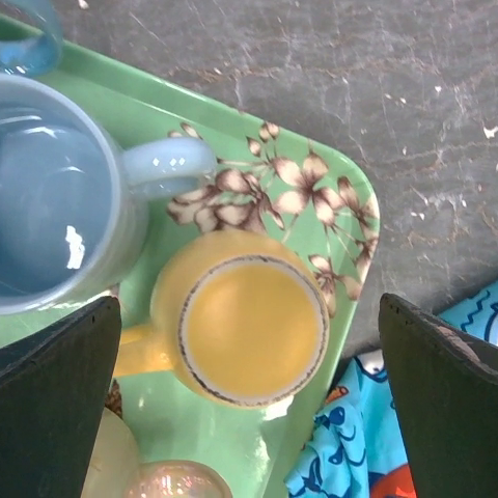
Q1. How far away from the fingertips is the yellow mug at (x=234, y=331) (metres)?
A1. Approximately 0.015 m

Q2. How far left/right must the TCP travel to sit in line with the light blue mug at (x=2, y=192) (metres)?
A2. Left by 0.131 m

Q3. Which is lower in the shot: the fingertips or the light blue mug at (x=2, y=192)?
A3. The fingertips

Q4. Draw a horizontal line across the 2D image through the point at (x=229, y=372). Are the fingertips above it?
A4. Yes

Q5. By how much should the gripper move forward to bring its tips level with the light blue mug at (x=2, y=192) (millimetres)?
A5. Approximately 95 mm

